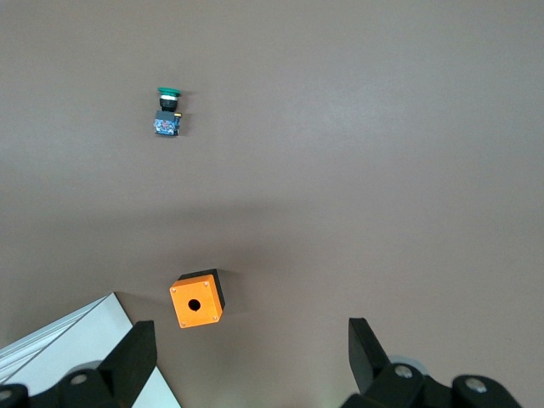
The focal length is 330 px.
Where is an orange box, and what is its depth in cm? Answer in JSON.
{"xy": [197, 293], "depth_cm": 57.0}
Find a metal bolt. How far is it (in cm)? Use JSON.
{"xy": [473, 382], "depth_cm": 9.6}
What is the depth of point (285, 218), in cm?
60.7
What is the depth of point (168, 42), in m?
0.566
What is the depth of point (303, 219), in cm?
60.6
